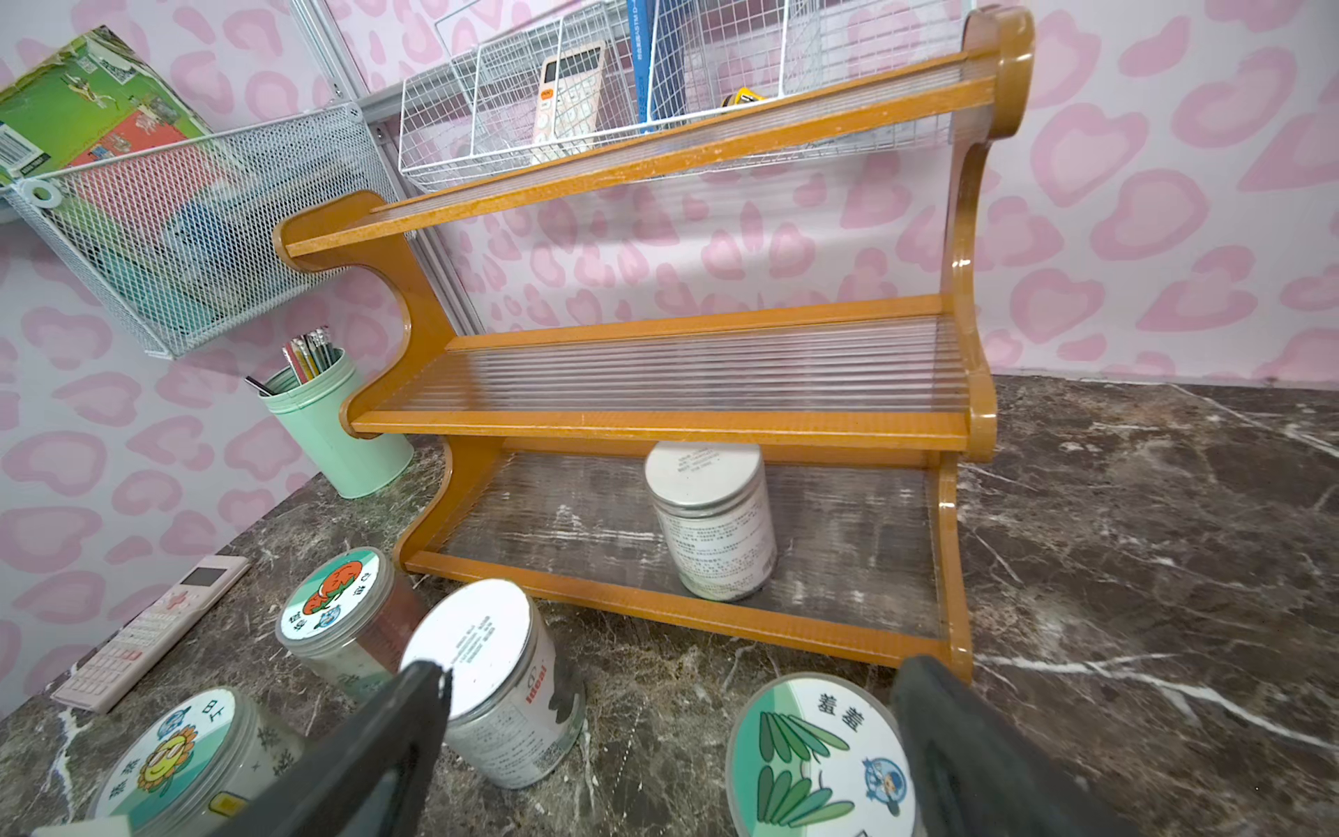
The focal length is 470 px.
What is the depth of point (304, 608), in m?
0.367
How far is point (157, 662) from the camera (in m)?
0.491
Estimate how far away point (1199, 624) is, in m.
0.288
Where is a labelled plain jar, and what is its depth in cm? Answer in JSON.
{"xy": [704, 480], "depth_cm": 32.1}
